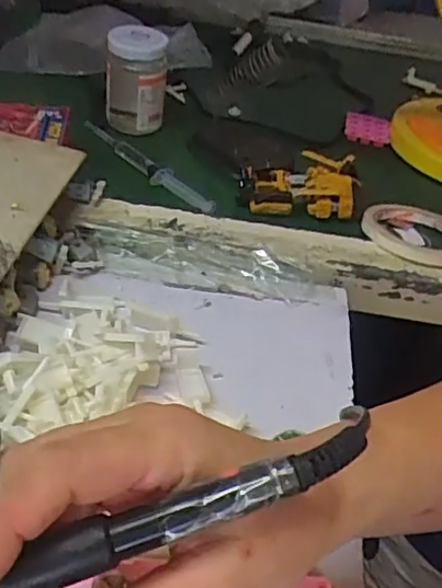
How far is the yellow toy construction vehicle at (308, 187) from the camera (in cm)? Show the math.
Edge pixels: (241, 176), (359, 186)
Real size ≈ 11.2 cm
Size in the image = √((359 - 241)² + (186 - 176)²) = 118 px
Focal length ≈ 620 px
Distance = focal length × real size / size in the image = 620 × 11.2 / 118 = 58.8 cm
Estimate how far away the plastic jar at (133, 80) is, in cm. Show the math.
Edge pixels: (139, 25), (135, 136)
Real size ≈ 11.8 cm
Size in the image = √((139 - 135)² + (136 - 25)²) = 111 px
Distance = focal length × real size / size in the image = 620 × 11.8 / 111 = 65.9 cm
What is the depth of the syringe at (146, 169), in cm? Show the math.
Edge pixels: (84, 125), (215, 208)
Real size ≈ 15.3 cm
Size in the image = √((215 - 84)² + (208 - 125)²) = 155 px
Distance = focal length × real size / size in the image = 620 × 15.3 / 155 = 61.2 cm
